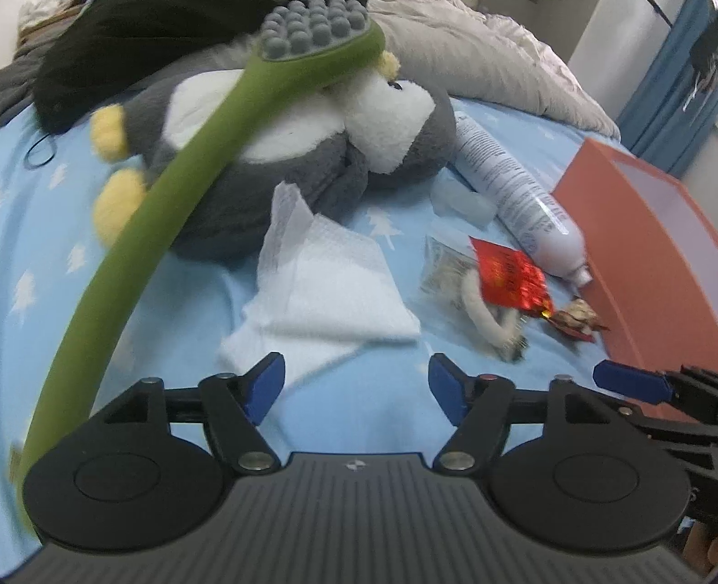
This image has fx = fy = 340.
Comparing the green long-handled massager at pixel (195, 145) and the orange box at pixel (631, 250), the more distant object is the orange box.
Straight-line distance, the green long-handled massager at pixel (195, 145) to pixel (414, 114): 17.1 cm.
The camera is separated from pixel (414, 114) by 24.6 cm.
